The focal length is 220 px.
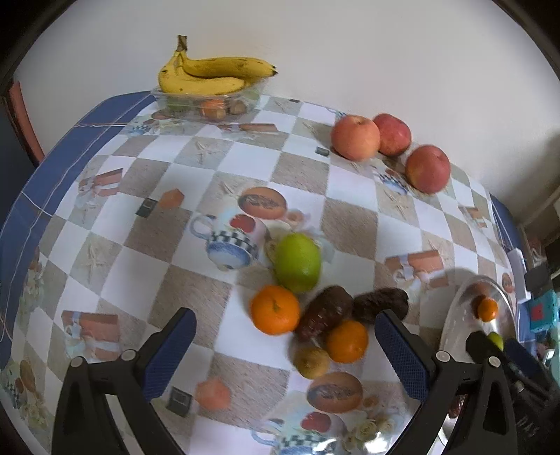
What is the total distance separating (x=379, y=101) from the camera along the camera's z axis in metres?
0.32

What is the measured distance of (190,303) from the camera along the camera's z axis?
0.17 meters

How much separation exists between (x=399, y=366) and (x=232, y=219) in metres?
0.19

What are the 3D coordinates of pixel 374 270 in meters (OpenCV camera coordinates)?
(0.095, 0.025, 0.210)

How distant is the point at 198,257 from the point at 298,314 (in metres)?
0.10

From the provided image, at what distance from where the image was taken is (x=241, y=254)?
20.0 centimetres

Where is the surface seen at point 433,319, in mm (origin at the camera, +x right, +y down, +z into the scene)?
(172, 85, 193)

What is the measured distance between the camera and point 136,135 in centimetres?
26.4

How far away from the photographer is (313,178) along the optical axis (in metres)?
0.25

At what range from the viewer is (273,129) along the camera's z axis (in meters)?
0.30

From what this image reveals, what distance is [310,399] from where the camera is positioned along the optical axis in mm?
147

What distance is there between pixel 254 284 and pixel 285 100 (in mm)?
360

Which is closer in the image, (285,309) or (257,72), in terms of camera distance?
(285,309)

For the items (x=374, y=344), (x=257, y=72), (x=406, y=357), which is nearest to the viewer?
(x=406, y=357)

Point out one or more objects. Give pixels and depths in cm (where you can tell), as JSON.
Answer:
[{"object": "clear tray", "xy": [182, 103]}, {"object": "green fruit", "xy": [298, 263], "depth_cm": 16.8}, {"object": "small yellow-brown fruit", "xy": [310, 362], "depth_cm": 14.4}]

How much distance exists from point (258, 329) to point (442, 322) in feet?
0.69

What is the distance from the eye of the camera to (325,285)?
0.647ft

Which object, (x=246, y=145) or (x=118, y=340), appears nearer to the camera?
(x=118, y=340)
